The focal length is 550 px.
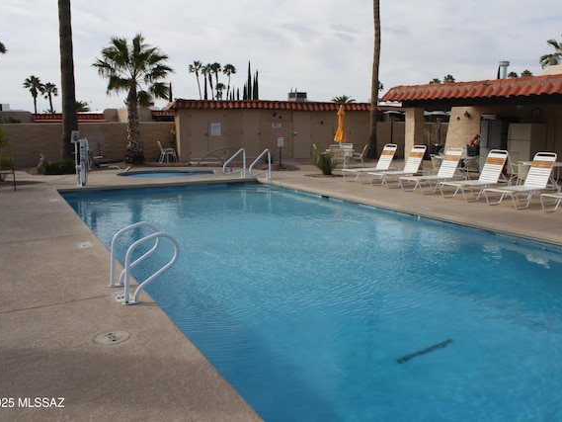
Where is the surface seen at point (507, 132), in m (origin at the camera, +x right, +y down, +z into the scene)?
(6.59, -2.27, 15.97)

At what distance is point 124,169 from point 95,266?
14.0 metres

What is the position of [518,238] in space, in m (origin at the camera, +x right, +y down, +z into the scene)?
(3.71, 0.43, 8.58)

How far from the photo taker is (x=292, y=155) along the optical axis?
82.3 feet

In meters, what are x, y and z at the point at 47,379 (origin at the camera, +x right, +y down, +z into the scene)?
(-1.50, 1.08, 3.60)

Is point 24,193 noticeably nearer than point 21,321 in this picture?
No

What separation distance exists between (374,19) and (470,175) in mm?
9739

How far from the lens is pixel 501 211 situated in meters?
10.3

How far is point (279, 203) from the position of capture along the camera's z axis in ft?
44.3

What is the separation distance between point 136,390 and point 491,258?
6164 millimetres

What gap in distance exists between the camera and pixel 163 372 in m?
3.69

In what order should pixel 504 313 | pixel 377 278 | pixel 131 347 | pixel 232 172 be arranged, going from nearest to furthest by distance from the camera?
pixel 131 347, pixel 504 313, pixel 377 278, pixel 232 172

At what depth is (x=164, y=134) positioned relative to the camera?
23.6 meters

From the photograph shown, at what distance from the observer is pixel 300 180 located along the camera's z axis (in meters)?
16.3

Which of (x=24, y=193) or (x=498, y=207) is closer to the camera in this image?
(x=498, y=207)

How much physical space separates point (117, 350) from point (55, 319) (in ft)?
3.09

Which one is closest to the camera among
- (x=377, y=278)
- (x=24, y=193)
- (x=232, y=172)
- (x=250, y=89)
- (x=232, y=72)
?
(x=377, y=278)

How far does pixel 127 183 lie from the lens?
608 inches

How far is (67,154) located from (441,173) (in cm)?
1275

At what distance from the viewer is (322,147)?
25.5 m

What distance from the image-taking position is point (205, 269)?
7719 mm

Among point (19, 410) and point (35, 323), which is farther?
point (35, 323)

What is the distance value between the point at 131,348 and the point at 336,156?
16.7 m
